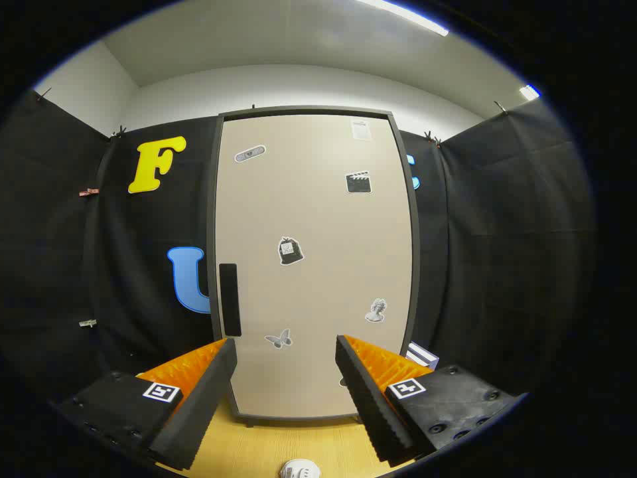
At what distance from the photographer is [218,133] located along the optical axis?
0.359 meters

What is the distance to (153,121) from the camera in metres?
0.753

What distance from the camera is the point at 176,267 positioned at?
2.378 feet

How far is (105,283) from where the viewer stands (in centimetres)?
57.9

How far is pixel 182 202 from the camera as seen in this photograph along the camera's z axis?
739mm

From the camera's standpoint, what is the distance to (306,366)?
34.4 centimetres

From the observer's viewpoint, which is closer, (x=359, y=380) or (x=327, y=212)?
(x=359, y=380)

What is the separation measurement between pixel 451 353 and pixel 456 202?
2.633ft

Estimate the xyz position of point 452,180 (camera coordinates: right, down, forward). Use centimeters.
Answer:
(66.0, -32.6, 87.8)

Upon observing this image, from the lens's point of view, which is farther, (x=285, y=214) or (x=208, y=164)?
(x=208, y=164)

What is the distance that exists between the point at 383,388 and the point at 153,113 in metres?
1.480

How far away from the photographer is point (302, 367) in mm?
344

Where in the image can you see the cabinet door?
(313, 266)

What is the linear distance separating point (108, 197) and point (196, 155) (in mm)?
480

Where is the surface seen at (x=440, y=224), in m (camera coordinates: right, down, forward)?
(0.578, -0.084, 0.906)

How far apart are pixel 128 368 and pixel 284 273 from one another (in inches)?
43.16

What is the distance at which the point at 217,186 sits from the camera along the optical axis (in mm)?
354

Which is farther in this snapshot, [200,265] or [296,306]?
[200,265]
